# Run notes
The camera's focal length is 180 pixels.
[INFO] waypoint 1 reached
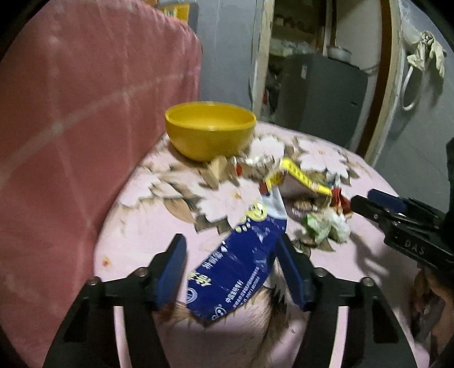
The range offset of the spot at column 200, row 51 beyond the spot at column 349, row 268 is 281 mm.
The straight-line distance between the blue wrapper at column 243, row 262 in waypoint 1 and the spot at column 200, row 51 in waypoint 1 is 535 mm.
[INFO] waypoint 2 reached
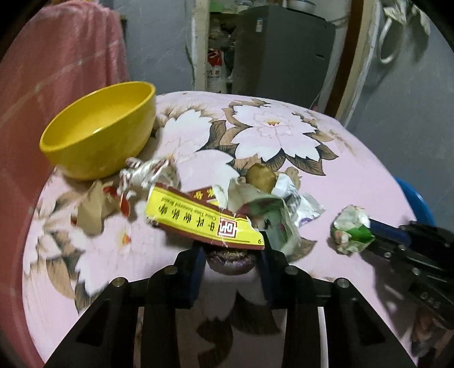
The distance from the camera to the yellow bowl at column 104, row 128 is 101 mm.
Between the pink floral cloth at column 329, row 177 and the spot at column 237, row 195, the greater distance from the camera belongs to the pink floral cloth at column 329, row 177.
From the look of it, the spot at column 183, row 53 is 432 mm from the camera.
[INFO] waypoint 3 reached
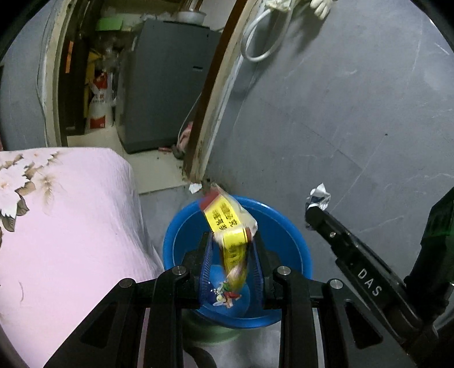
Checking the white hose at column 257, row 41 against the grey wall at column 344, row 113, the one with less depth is the grey wall.
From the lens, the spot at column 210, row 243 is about 108 mm away.
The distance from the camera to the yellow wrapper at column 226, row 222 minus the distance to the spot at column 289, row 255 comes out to -214 mm.
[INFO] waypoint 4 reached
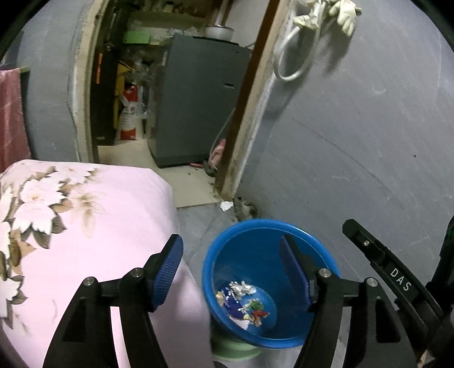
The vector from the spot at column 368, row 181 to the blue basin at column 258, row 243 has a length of 409 mm.
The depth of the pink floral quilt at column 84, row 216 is 149 mm.
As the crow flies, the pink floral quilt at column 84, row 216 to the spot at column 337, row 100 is 740 mm.
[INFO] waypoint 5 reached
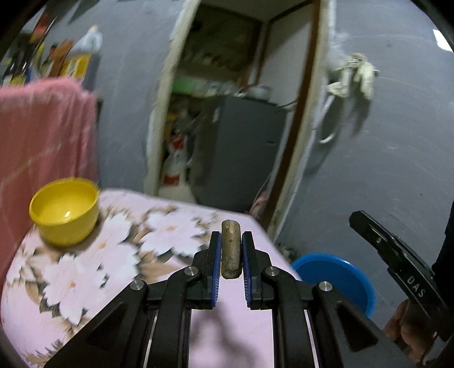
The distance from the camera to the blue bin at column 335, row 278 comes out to 413 mm.
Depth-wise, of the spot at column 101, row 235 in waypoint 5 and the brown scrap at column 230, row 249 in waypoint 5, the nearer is the brown scrap at column 230, row 249 in waypoint 5.
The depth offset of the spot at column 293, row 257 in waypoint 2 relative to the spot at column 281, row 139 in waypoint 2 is -67 mm.
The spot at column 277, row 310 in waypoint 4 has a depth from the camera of 411 mm.
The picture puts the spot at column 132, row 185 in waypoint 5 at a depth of 649 mm.
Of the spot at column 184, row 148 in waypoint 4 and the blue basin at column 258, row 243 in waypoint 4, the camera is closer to the blue basin at column 258, row 243 in waypoint 4.
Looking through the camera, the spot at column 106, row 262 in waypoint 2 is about 95 mm away.
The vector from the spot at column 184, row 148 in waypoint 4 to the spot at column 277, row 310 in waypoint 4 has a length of 1026 mm.
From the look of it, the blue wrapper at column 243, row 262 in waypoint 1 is 120 mm from the camera.
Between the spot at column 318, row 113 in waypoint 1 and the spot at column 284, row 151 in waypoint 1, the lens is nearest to the spot at column 284, row 151 in waypoint 1.
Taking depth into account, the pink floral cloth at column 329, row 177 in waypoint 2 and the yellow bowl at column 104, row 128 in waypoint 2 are 205 mm apart.
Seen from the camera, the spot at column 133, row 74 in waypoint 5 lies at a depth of 478 mm.
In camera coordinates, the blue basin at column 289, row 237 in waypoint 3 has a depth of 344 mm.
